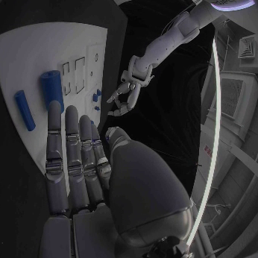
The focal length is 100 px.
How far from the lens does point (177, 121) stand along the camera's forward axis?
100.3 centimetres

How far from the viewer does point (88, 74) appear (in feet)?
0.922

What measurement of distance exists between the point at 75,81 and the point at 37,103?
0.356 ft

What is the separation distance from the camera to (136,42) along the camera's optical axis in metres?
0.816

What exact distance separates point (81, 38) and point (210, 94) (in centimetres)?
342.2

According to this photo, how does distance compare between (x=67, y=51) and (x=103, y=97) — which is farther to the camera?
(x=103, y=97)

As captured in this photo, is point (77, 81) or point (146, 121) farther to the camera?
point (146, 121)

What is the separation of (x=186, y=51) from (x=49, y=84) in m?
1.485

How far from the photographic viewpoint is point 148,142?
98.7 cm

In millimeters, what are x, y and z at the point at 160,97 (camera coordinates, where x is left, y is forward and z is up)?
(-317, 997, 258)

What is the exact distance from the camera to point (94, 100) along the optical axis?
0.368 meters

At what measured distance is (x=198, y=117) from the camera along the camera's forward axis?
1.057 metres

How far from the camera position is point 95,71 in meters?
0.331

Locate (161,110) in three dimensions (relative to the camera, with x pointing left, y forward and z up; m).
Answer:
(-0.329, 0.992, 0.152)

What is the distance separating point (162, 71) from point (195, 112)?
1.776 ft

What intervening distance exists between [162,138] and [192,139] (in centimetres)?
38.8

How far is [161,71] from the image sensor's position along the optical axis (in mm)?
1016

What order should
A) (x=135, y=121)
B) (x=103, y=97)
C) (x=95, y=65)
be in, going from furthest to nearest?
(x=135, y=121)
(x=103, y=97)
(x=95, y=65)

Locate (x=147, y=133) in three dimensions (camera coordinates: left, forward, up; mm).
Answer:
(-180, 982, -31)

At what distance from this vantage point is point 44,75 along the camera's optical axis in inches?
4.53

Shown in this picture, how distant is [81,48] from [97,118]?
0.324 meters

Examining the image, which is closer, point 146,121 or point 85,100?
point 85,100

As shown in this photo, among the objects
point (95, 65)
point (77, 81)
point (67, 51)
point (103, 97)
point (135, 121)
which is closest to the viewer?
point (67, 51)
